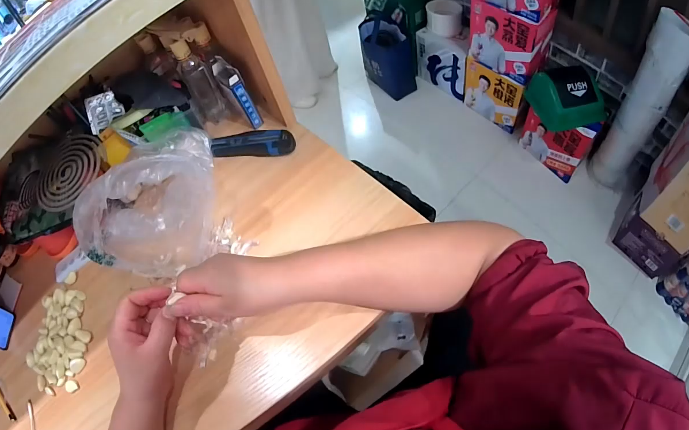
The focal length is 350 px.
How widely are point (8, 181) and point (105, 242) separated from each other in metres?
0.26

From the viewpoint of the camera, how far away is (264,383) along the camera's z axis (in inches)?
13.05

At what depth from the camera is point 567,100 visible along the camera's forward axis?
3.225ft

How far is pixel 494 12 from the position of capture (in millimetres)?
988

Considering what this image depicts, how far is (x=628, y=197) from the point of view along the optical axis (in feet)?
3.47

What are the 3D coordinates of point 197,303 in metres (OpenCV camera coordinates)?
(-0.131, 0.081, 0.293)

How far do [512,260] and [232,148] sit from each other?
38.8 cm

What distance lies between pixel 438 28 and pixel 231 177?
125.2 centimetres

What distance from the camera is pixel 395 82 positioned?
4.851ft

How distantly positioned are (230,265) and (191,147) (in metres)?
0.21

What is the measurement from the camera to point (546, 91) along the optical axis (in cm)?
100.8

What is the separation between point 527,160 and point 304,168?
3.801ft

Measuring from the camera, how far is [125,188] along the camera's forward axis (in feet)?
1.06

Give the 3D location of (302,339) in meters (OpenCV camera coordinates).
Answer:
(-0.041, 0.130, 0.348)

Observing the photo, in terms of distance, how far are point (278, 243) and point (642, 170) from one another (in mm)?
1432

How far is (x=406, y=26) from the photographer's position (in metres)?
1.36

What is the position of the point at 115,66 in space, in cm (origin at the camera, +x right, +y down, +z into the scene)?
(-38.7, -25.3, 46.9)

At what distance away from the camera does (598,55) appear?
0.93 meters
